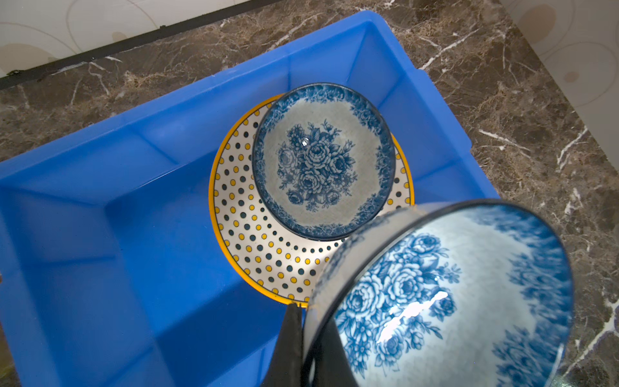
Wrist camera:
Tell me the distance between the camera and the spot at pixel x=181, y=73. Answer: 29.1cm.
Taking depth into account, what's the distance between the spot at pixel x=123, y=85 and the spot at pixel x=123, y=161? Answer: 14.1cm.
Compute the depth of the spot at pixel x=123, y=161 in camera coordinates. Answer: 20.4cm.
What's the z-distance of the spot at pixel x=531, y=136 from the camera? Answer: 33.4cm.
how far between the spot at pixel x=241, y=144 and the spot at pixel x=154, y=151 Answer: 8.4cm.
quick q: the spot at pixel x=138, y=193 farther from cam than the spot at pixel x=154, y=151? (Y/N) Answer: Y.
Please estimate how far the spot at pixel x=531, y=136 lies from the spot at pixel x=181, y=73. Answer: 52.0cm.
